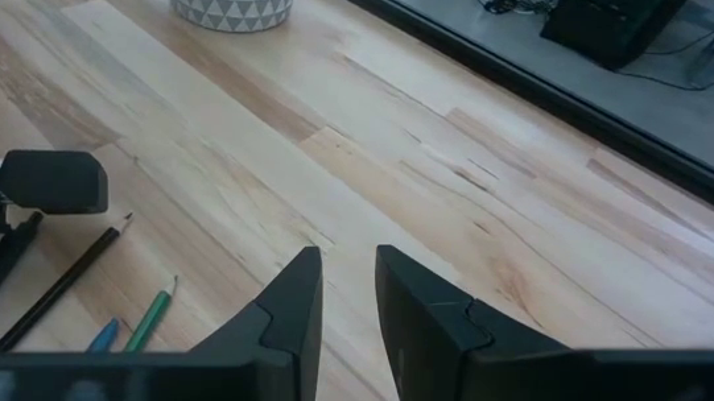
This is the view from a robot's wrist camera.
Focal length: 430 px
Prompt: Of the green pencil at x=143, y=331 and the black pencil at x=3, y=259, how many sit further left in the photo than the black pencil at x=3, y=259: none or one?
Response: none

Prompt: If a scanner read the photo column by column starting from the left, which would it reach first: the black pencil at x=3, y=259 or the green pencil at x=143, y=331?
Response: the black pencil

